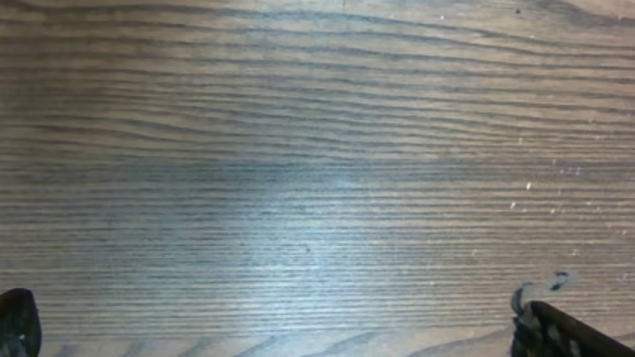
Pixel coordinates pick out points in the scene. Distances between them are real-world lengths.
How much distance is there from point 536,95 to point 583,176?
0.157ft

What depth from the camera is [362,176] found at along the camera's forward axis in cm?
20.4

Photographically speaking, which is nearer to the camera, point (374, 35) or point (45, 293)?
point (374, 35)

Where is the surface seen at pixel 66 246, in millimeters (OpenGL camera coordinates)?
(-105, -29, -198)

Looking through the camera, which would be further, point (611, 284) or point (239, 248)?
point (611, 284)

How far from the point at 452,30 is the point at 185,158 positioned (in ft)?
0.370

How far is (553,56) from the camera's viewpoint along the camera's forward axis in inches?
7.60

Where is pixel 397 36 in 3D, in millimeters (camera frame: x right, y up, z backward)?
(29, 53, -180)

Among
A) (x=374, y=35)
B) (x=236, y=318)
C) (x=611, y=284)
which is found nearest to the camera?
(x=374, y=35)

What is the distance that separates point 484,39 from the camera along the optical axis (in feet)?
0.610

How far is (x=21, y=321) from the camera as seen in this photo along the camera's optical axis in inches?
3.44

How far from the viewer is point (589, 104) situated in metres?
0.205

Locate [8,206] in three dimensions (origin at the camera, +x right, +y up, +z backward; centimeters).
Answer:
(-12.3, -1.1, -18.6)

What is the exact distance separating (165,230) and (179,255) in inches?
0.54

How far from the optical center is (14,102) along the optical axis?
0.168 meters

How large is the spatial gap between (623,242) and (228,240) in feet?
0.608

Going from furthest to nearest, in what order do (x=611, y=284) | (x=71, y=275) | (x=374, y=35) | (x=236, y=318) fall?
(x=611, y=284) → (x=236, y=318) → (x=71, y=275) → (x=374, y=35)

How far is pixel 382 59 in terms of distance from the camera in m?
0.183

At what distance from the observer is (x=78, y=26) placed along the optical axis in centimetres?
16.0

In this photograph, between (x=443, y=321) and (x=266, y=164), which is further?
(x=443, y=321)

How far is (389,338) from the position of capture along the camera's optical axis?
0.811 feet

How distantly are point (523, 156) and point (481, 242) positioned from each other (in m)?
0.044

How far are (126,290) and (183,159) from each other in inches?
2.71
